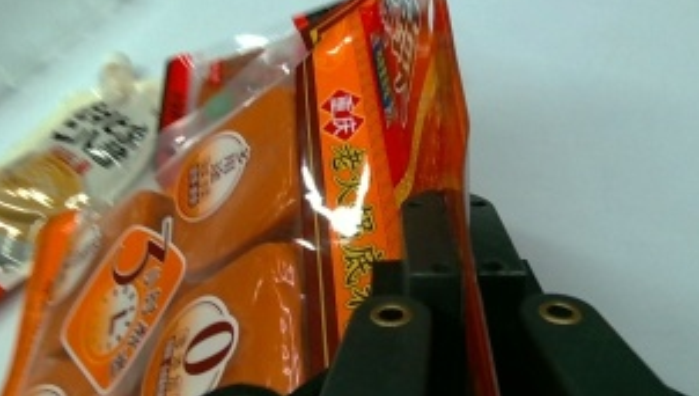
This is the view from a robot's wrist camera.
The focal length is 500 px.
Where in the image do you see a packet, and how far from the camera (in inches)? If it isn't there, say "unknown".
Answer:
column 260, row 265, 7.9 inches
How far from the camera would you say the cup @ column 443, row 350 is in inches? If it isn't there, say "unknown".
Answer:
unknown
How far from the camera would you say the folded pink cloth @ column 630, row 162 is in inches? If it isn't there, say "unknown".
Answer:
unknown
